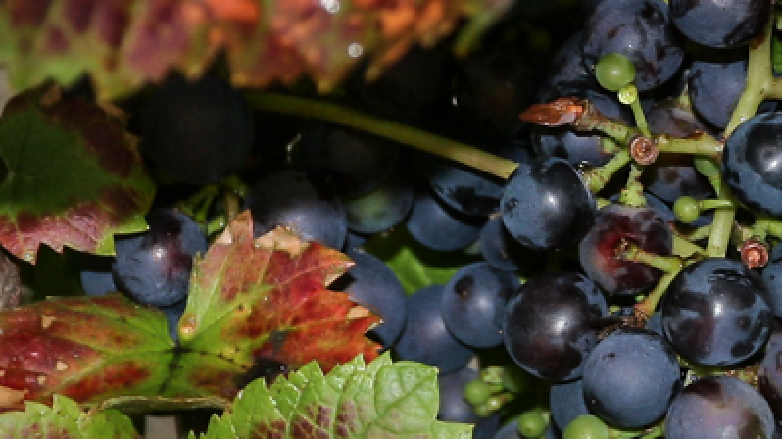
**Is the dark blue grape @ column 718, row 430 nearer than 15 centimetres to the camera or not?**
nope

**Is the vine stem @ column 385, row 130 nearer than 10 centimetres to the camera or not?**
nope

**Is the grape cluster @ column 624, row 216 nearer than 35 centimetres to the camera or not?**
yep

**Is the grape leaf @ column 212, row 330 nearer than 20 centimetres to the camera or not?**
nope

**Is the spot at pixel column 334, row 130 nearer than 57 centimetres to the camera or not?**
yep

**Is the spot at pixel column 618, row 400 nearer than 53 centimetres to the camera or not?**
yep

